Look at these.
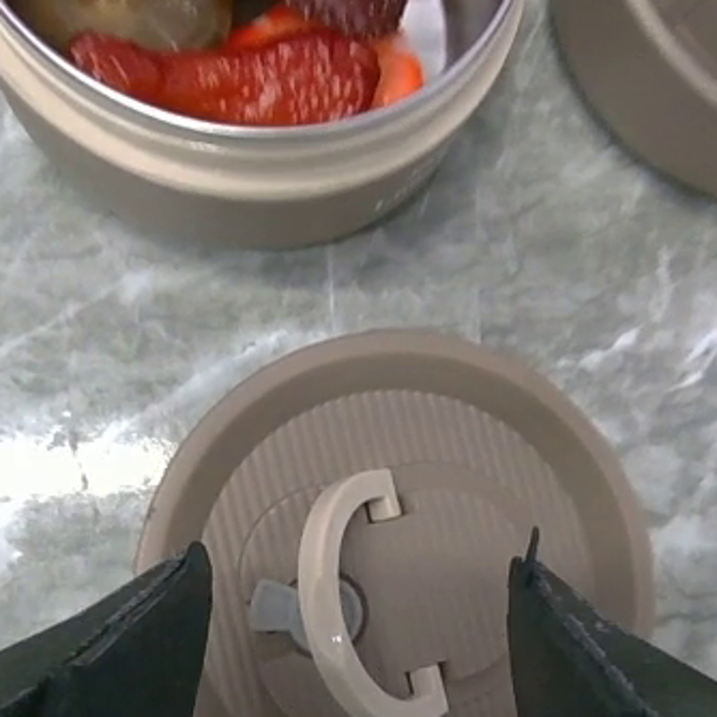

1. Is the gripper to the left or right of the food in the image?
right
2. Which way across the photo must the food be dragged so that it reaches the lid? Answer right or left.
right
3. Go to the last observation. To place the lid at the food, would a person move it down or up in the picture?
up
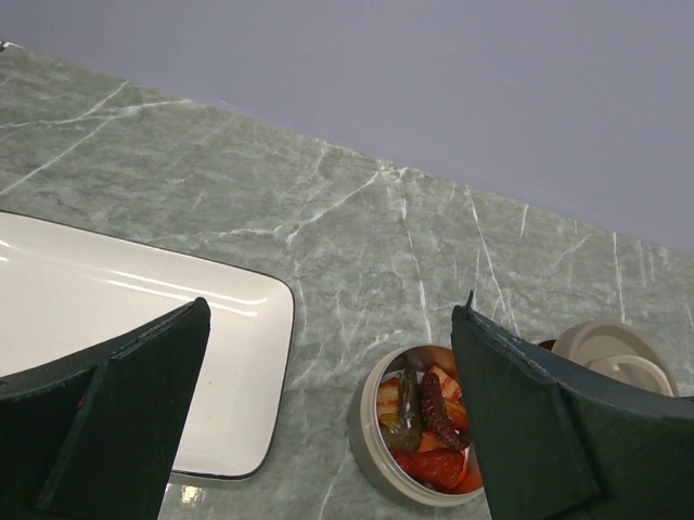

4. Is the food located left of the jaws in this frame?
no
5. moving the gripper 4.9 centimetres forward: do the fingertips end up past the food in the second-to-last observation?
no
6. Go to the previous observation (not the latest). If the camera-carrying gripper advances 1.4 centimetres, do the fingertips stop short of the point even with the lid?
yes
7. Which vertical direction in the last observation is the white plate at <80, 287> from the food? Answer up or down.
up
